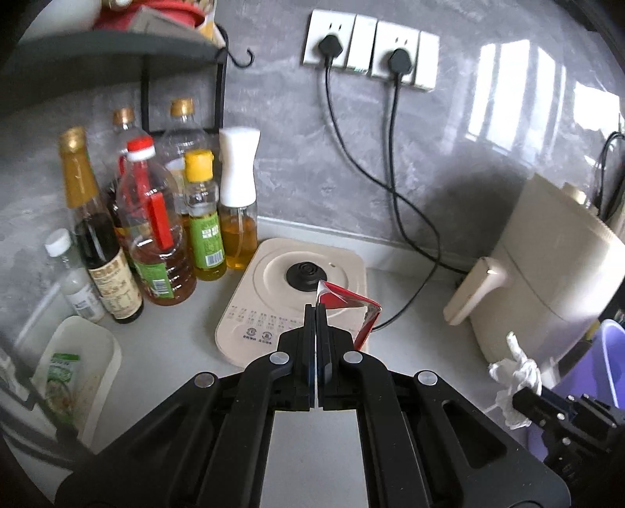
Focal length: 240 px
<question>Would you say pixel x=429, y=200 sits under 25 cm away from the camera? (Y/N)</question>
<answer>N.</answer>
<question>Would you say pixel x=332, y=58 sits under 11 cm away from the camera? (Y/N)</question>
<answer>N.</answer>
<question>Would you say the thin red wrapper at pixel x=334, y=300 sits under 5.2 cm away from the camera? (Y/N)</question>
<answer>N.</answer>
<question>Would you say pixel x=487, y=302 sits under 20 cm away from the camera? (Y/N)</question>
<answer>N.</answer>
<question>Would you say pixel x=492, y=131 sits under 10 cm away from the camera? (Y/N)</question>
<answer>N.</answer>
